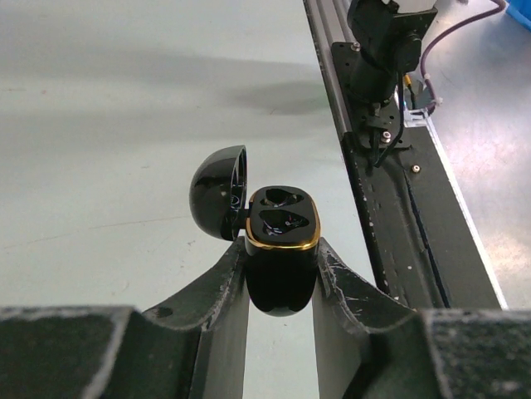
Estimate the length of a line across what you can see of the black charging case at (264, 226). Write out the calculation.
True size ≈ 5.2 cm
Endpoints: (213, 154), (312, 292)
Apparent size = √((312 − 213)² + (292 − 154)²) = 170 px
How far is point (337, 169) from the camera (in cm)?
43.1
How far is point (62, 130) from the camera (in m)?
0.401
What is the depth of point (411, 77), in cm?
52.6
